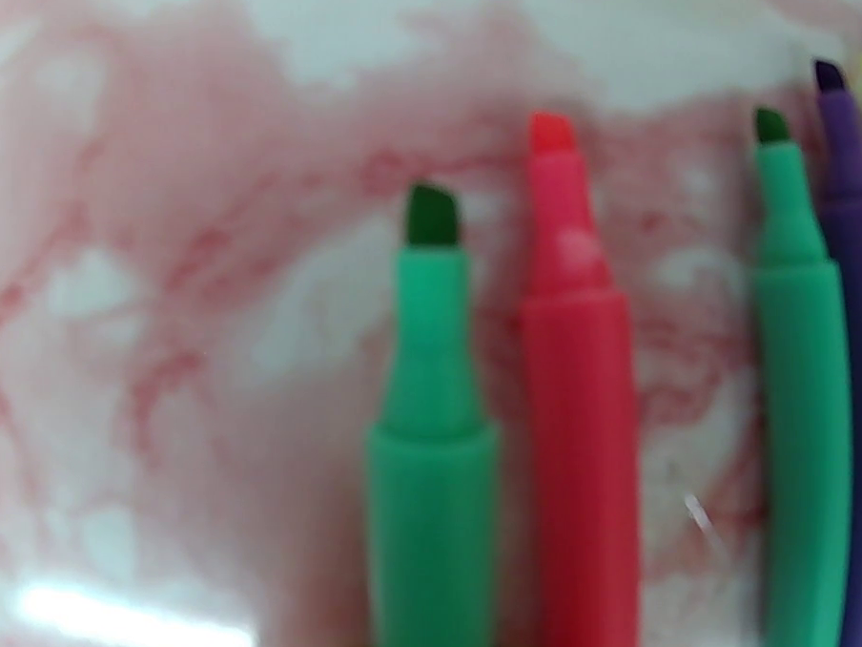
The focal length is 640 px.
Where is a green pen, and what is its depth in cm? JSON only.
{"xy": [434, 446], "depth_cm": 6.5}
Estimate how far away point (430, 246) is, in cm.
6.6
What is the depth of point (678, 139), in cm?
9.2
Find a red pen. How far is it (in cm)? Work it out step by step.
Pixel: (574, 313)
Opposite edges: (530, 407), (635, 400)
Apparent size = √((635 − 530)² + (407 − 400)²) = 105 px
Actual size ≈ 1.4 cm
Depth = focal length × actual size / apparent size = 640 × 1.4 / 105 = 8.5 cm
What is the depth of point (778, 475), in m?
0.093
